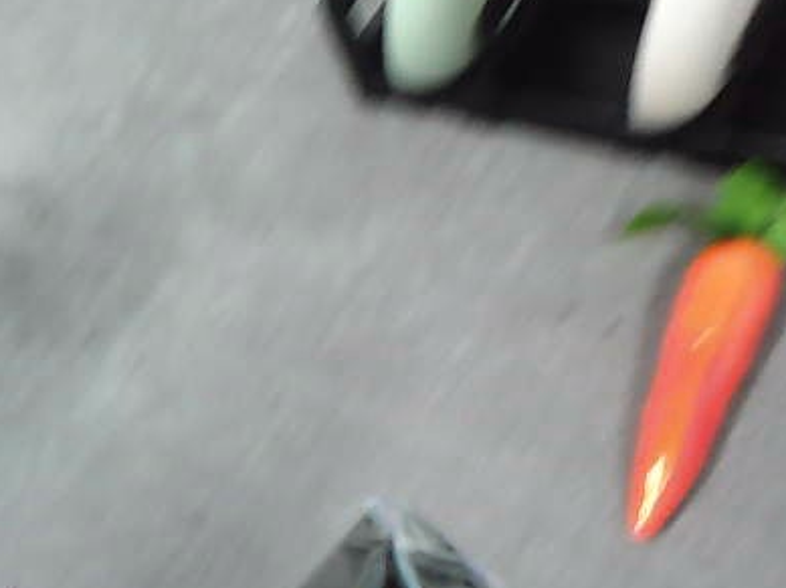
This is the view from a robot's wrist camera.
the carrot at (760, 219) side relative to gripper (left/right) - right
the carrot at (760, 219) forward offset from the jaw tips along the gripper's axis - 11.7 in
